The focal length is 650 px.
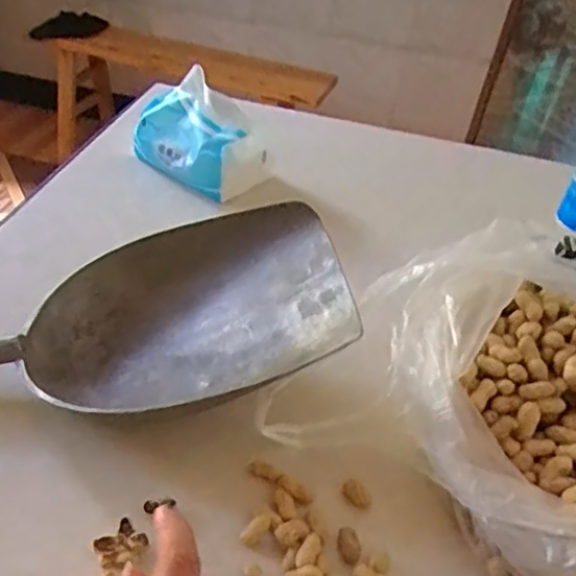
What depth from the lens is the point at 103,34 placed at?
6.064ft

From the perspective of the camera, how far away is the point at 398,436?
46.5cm

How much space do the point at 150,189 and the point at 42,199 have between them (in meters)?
0.120

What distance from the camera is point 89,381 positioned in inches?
19.33

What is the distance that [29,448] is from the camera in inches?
16.93

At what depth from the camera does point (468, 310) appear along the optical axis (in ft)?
1.541

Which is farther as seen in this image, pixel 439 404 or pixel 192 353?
pixel 192 353

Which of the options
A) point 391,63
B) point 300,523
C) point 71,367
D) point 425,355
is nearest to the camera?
point 300,523

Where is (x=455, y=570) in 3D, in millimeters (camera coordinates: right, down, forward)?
(106, 180, 411)

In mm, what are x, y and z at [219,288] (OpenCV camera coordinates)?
(-57, 1, 531)

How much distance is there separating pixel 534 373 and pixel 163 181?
44.5 cm

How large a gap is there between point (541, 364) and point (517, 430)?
0.164 feet

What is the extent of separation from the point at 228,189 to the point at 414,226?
0.231 meters

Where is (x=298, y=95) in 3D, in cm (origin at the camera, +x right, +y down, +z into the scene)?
(2.5, -51.5, 178.3)

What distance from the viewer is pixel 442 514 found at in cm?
43.4

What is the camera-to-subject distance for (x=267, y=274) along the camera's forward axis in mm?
524

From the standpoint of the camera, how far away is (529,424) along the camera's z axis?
0.438 m

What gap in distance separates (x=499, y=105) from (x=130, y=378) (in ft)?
7.470

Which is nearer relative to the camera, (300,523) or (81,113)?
(300,523)

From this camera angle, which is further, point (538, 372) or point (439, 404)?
point (538, 372)

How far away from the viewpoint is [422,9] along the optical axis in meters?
1.766

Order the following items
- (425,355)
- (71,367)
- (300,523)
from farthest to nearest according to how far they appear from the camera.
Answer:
(71,367) > (425,355) > (300,523)

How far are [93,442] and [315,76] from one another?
149.1 cm
